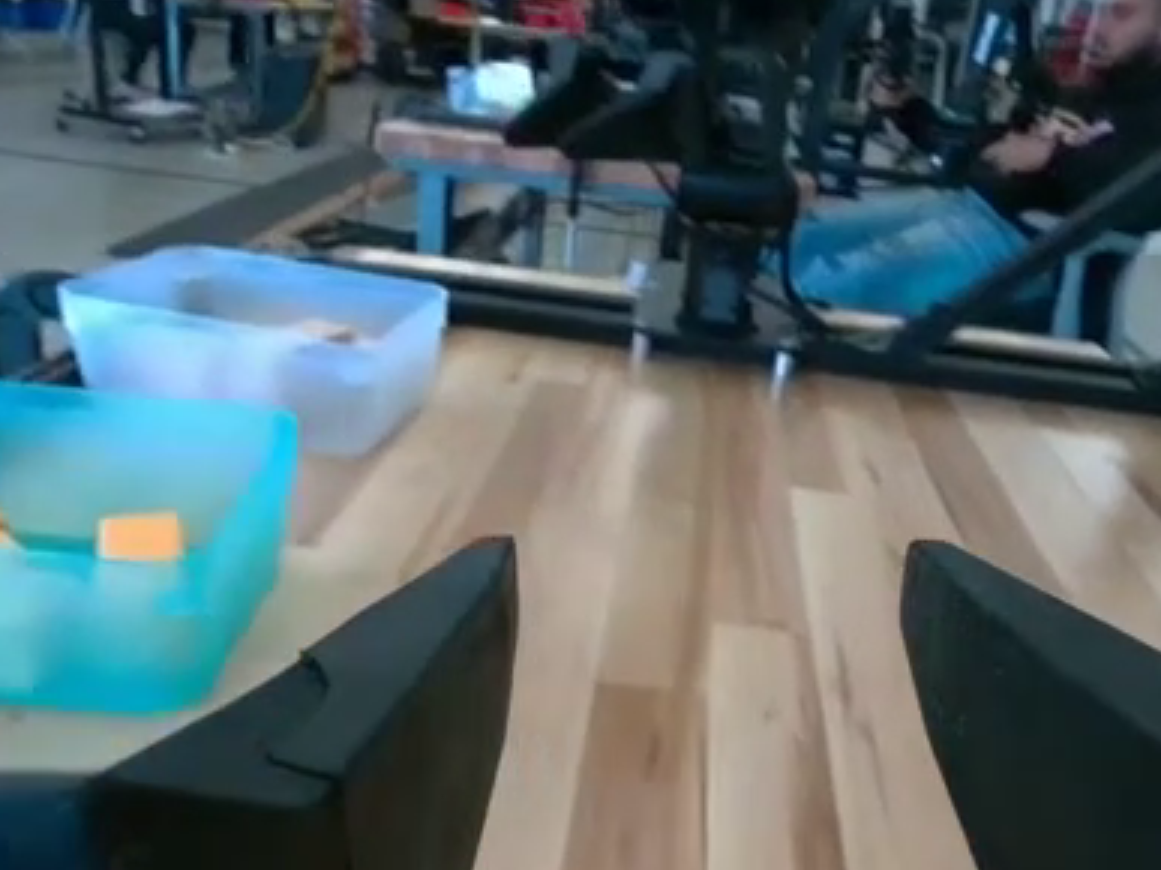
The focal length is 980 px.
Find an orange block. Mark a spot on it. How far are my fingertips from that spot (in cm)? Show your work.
Where the fingertips would meet: at (730, 590), depth ≈ 11.0 cm
Orange block: at (142, 535), depth ≈ 37.5 cm
Ahead = object depth − fingertip depth = 37.5 − 11.0 = 26.5 cm
Right of the fingertips ≈ -20.3 cm
Down from the fingertips ≈ 2.6 cm
Total distance = √(ahead² + right² + down²) = √(26.5² + (-20.3)² + 2.6²) = 33.5 cm
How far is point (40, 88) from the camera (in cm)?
479.2
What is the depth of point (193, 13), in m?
4.57
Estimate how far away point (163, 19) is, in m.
4.56
